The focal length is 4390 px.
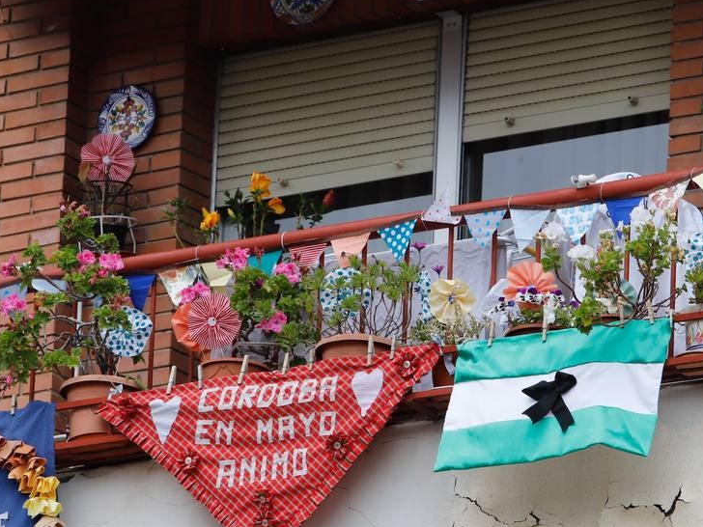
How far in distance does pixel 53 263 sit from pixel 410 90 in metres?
2.60

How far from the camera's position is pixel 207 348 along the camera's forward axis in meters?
17.6

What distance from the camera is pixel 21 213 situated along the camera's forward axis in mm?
20969

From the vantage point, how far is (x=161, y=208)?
2106cm

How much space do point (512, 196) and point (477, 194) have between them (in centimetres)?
161

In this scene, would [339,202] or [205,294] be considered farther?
[339,202]

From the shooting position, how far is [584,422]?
15.4 metres

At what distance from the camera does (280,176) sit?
21257mm

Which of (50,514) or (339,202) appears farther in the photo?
(339,202)

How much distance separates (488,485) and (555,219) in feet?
3.72

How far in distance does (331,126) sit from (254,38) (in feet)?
2.26

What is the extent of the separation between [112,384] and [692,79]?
3.07 metres

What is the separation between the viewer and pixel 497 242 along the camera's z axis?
1722 centimetres

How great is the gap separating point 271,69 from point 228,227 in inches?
34.4

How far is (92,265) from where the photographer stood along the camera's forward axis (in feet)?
59.4

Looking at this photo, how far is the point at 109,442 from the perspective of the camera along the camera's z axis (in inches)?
685

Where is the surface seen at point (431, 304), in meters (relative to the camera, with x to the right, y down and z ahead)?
(0.30, 0.16, 16.82)

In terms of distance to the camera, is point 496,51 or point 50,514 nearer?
point 50,514

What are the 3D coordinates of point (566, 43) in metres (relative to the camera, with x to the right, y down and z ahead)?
(0.99, -1.01, 20.27)

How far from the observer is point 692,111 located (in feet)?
62.1

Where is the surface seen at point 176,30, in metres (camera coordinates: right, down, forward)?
(-0.86, -1.15, 21.61)
